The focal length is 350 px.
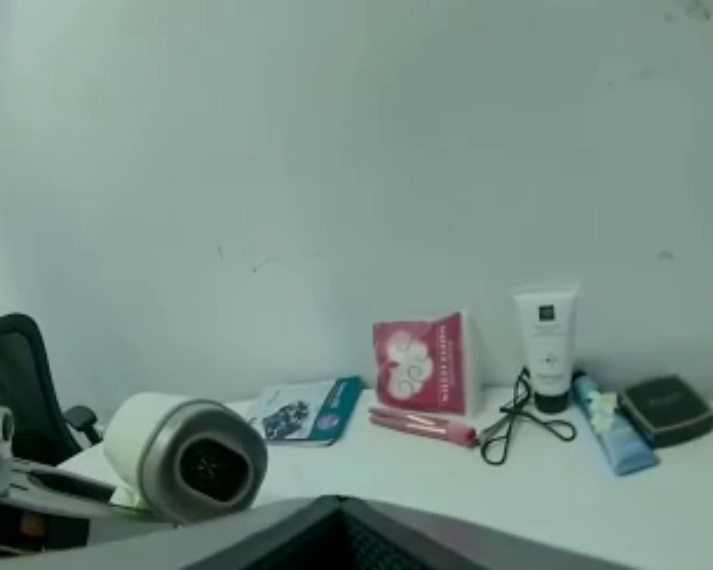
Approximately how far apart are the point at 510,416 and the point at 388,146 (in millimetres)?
272

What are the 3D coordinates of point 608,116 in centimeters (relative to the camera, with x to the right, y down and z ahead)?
(19.4, -13.5, 23.5)

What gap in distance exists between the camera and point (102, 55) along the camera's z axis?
470 millimetres

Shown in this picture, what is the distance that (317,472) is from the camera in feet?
0.992

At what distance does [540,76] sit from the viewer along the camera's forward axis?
25.0 centimetres

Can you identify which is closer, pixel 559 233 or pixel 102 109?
pixel 559 233

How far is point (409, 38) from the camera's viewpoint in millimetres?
285

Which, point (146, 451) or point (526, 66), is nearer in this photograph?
point (146, 451)

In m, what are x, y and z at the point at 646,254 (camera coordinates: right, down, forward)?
(0.236, -0.031, 0.248)

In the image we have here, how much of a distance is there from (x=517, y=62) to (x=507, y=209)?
4.79 inches

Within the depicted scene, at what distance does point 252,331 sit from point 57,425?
706 millimetres

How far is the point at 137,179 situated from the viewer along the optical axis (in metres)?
0.520

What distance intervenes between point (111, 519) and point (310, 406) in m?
0.273

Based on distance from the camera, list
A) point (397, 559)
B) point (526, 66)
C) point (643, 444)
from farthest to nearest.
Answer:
point (526, 66) > point (643, 444) > point (397, 559)

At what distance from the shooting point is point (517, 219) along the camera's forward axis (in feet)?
0.965

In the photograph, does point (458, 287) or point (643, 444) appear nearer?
point (643, 444)

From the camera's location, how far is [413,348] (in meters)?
0.351

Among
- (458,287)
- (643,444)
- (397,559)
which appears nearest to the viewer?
(397,559)

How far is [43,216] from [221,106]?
81.6 cm

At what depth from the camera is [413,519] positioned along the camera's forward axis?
0.085 metres

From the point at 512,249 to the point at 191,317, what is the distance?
497mm

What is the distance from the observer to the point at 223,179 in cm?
43.3

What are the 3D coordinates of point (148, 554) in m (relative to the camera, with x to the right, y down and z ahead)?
(-0.048, 0.061, 0.060)
